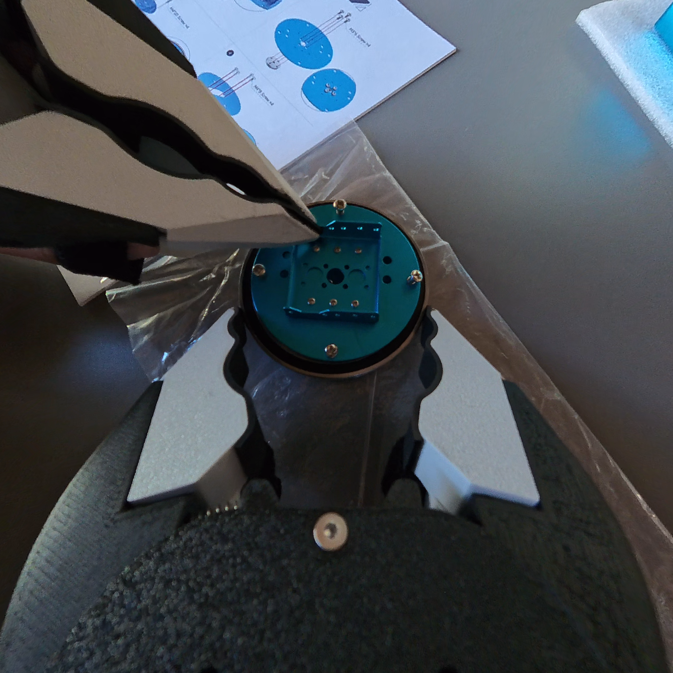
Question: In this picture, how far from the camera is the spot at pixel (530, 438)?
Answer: The camera is 0.070 m from the spot at pixel (530, 438).

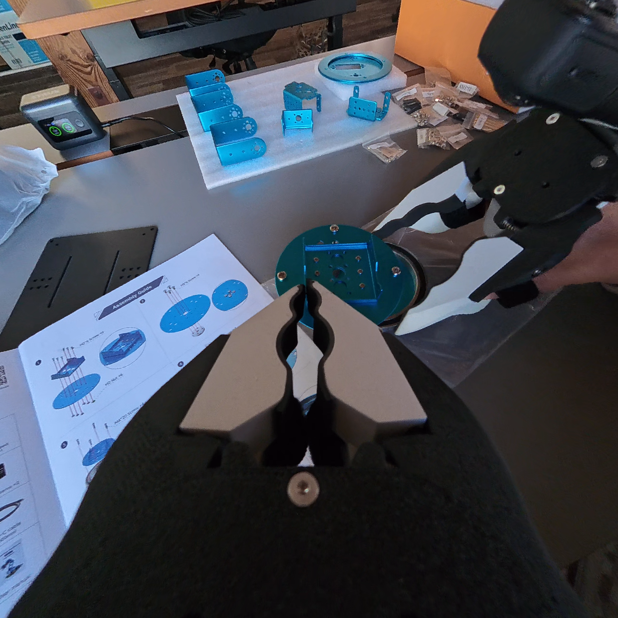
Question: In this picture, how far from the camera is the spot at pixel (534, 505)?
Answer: The camera is 0.167 m from the spot at pixel (534, 505).

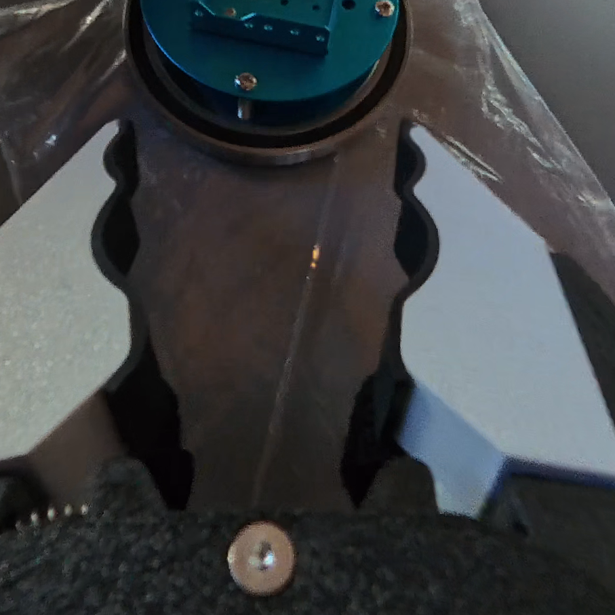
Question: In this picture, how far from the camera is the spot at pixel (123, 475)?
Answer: The camera is 0.064 m from the spot at pixel (123, 475).

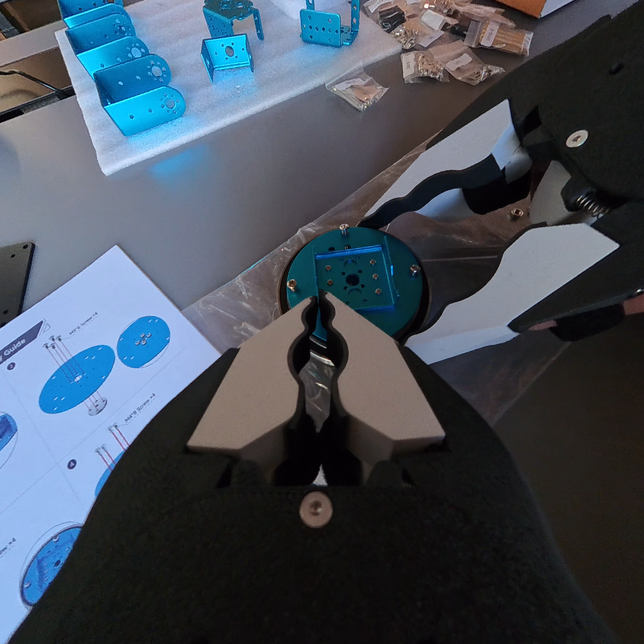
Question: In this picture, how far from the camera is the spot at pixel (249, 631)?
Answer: The camera is 0.037 m from the spot at pixel (249, 631).

